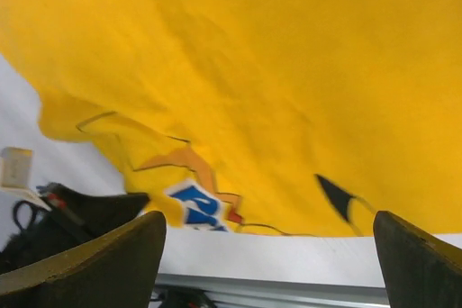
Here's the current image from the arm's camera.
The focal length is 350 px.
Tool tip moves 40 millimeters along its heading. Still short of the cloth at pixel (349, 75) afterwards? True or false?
true
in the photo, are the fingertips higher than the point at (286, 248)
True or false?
true
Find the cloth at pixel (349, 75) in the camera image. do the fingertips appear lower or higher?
lower
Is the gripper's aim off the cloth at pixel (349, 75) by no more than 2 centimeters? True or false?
false
